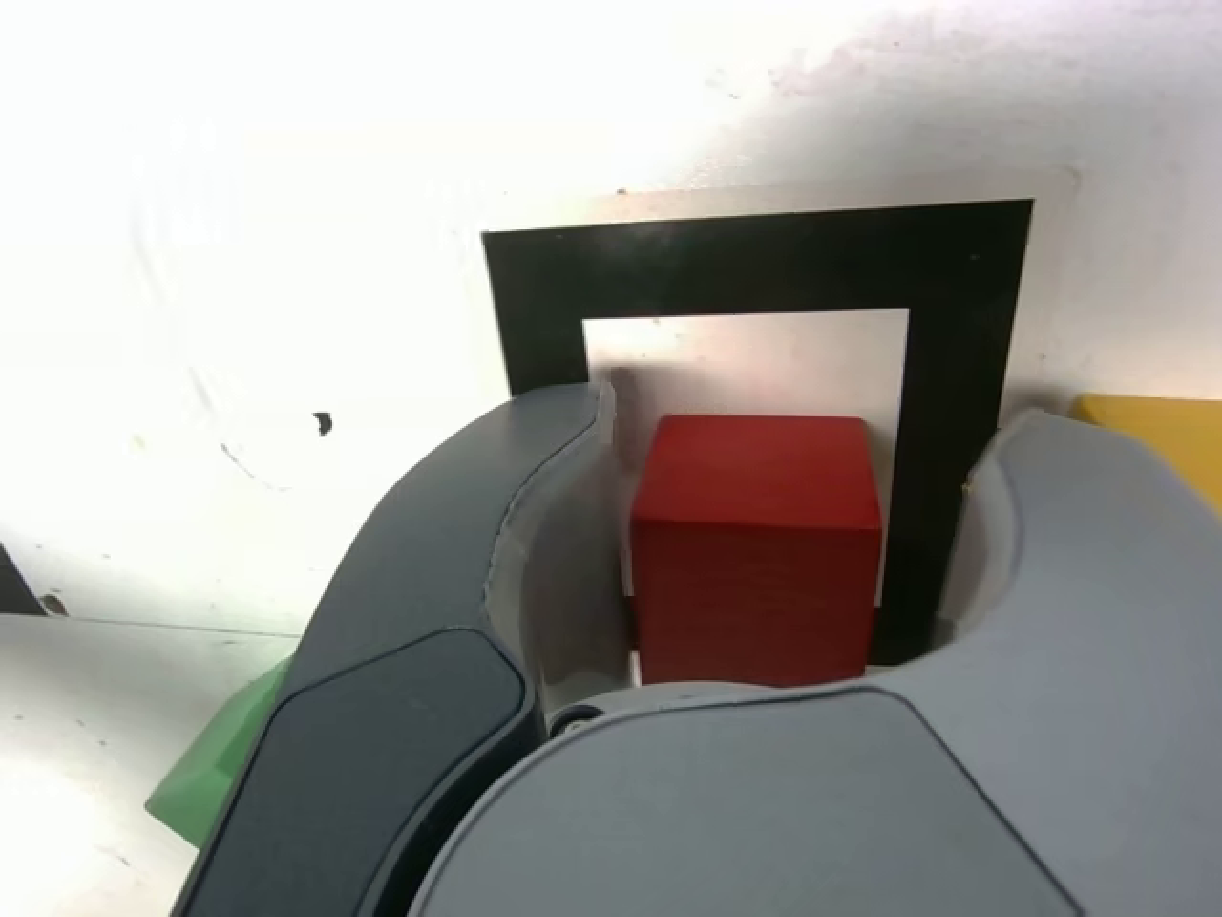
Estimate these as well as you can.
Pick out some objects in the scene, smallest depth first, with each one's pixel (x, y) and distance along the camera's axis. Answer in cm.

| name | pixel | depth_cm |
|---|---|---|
| red cube | [757, 541] | 12.0 |
| yellow block | [1186, 434] | 12.5 |
| green block | [189, 799] | 19.6 |

